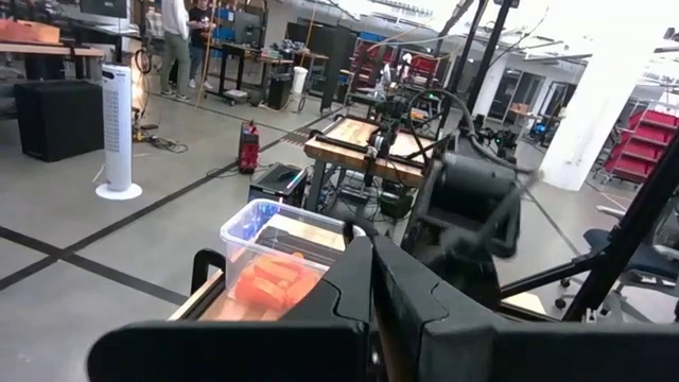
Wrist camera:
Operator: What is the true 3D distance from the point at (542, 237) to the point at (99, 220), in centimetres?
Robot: 388.5 centimetres
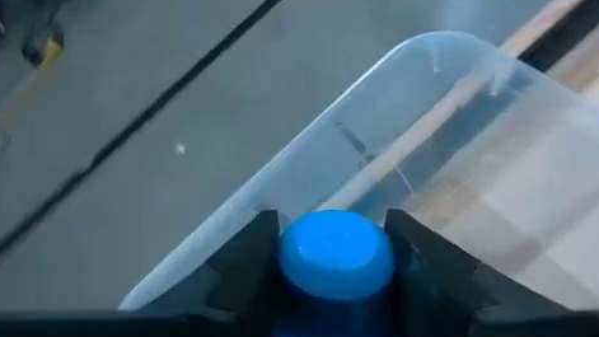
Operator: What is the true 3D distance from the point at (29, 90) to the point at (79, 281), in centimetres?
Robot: 131.1 centimetres
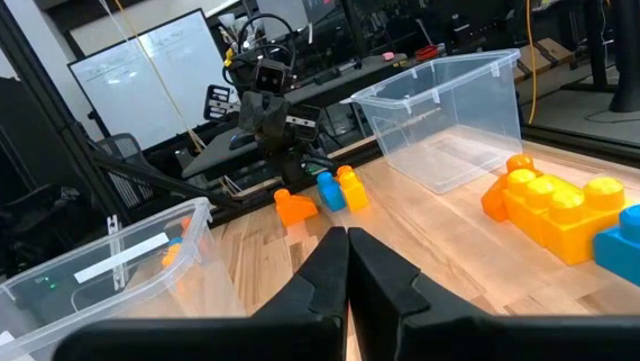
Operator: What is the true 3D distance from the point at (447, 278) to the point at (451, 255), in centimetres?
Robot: 3.5 centimetres
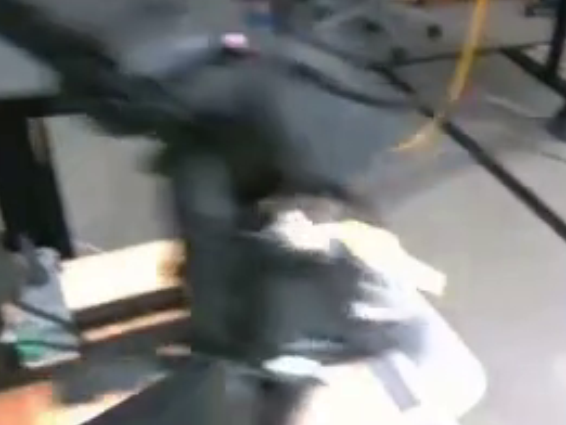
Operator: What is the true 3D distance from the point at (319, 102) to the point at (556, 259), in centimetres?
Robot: 216.4 centimetres
